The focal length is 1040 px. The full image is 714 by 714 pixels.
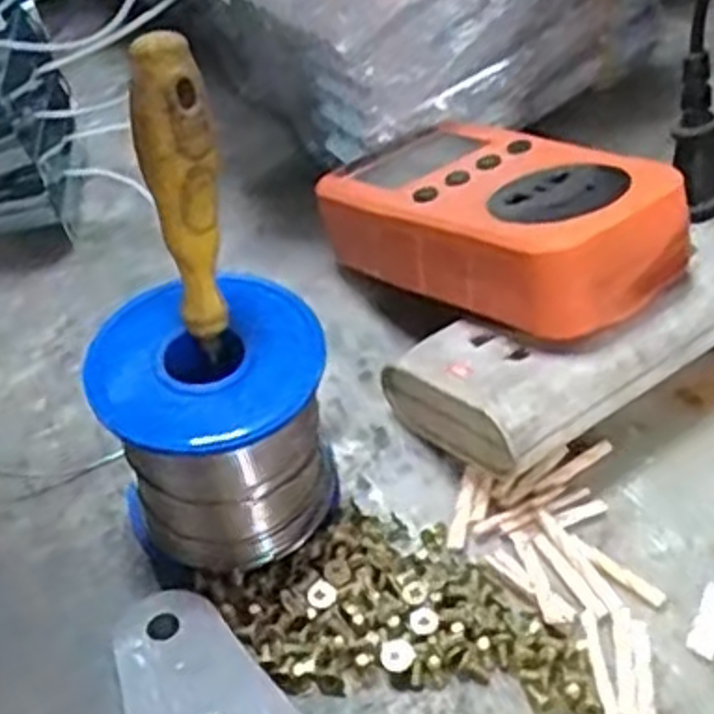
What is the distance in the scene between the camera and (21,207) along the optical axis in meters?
0.398

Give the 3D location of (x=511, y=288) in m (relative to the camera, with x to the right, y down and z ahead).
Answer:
(0.045, -0.020, 0.305)

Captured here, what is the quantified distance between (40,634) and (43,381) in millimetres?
101

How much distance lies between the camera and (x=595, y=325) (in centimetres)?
30.5

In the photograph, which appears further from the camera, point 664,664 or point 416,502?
point 416,502

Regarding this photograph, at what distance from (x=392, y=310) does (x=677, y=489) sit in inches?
4.54

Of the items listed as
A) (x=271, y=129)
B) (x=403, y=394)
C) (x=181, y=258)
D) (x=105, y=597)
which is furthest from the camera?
(x=271, y=129)

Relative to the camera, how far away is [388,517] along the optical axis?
0.313 meters

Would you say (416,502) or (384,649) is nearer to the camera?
(384,649)

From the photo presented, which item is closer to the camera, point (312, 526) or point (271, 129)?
point (312, 526)

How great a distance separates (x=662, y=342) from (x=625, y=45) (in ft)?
0.615

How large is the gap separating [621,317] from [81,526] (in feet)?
0.580

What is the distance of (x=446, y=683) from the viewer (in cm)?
27.8

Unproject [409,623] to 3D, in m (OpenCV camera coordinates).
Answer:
(0.014, 0.073, 0.284)

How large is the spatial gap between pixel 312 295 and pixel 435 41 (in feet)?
0.341

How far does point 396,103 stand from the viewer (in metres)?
0.397

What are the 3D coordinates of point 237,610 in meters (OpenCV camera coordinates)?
(-0.034, 0.072, 0.291)

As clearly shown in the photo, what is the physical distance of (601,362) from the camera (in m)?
0.306

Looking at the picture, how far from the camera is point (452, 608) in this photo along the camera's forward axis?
11.26 inches

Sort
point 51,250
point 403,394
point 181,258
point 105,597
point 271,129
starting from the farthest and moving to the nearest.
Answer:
point 271,129, point 51,250, point 403,394, point 105,597, point 181,258

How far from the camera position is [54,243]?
407mm

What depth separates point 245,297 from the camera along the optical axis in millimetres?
291

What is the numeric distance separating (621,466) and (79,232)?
9.23 inches
